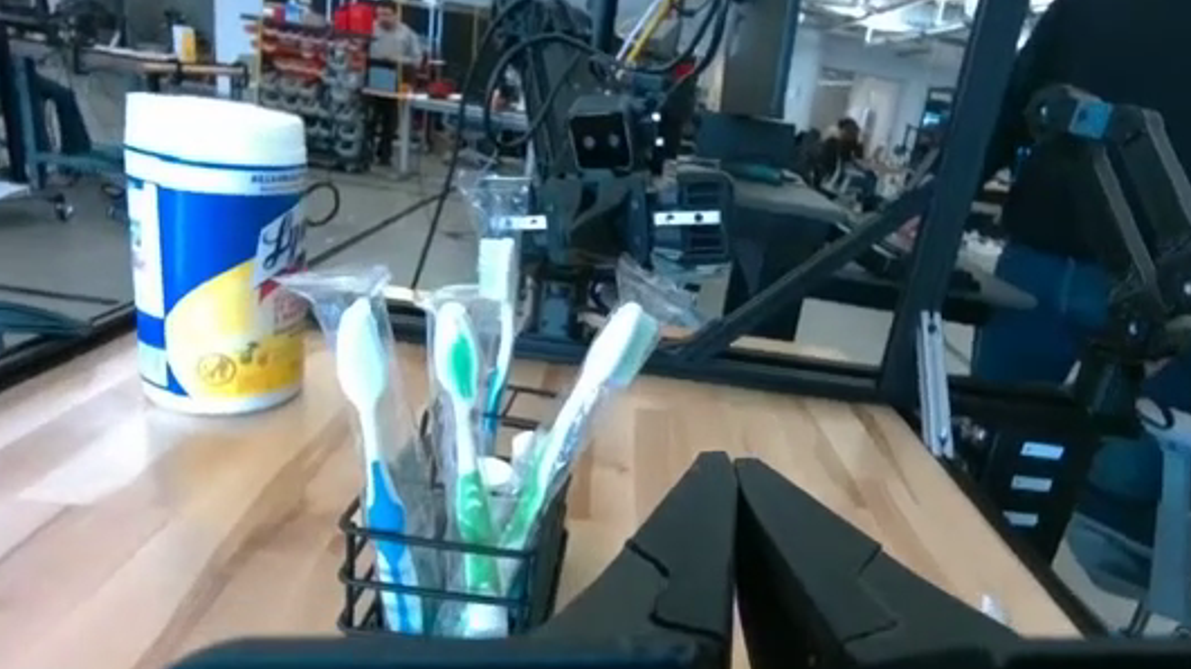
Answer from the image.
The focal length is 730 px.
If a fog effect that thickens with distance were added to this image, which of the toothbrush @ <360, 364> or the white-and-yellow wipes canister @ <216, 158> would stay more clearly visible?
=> The toothbrush.
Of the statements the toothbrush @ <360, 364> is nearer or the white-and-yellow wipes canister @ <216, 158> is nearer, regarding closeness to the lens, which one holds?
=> The toothbrush is nearer.
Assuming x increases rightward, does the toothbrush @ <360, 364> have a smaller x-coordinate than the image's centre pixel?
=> Yes.
